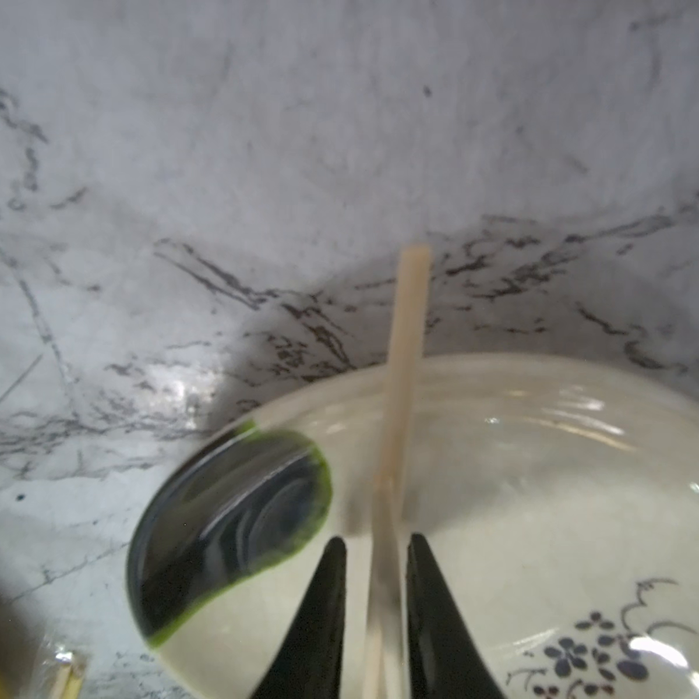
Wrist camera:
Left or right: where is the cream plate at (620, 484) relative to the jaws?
Right.
